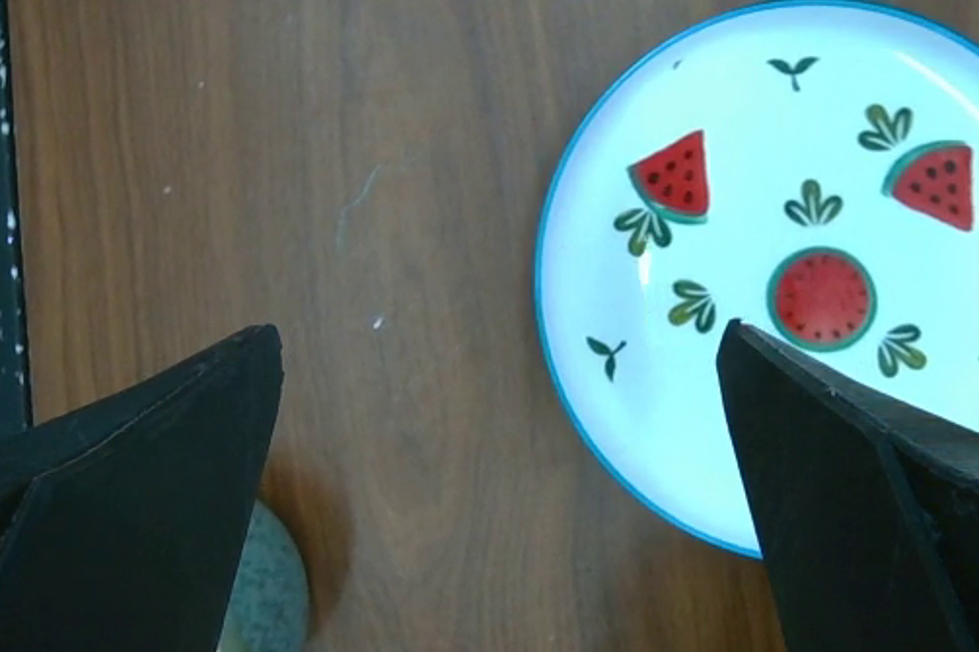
What's the depth of the watermelon-patterned plate at (824, 170) in this frame? (Unit: millimeters)
291 millimetres from the camera.
Side offset from my fingertips to the watermelon-patterned plate at (824, 170)? (Unit: millimeters)
My estimate is 123 millimetres right.
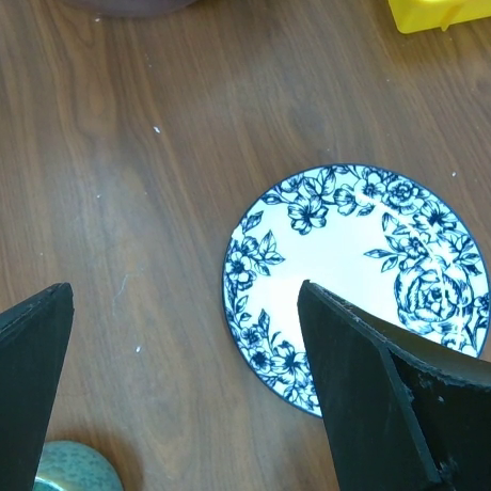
What's the depth of the floral plate at (361, 230) in this frame? (Unit: millimeters)
365 millimetres from the camera.
Side offset from my fingertips to the yellow tray at (425, 4)? (Unit: millimeters)
My estimate is 205 millimetres right.
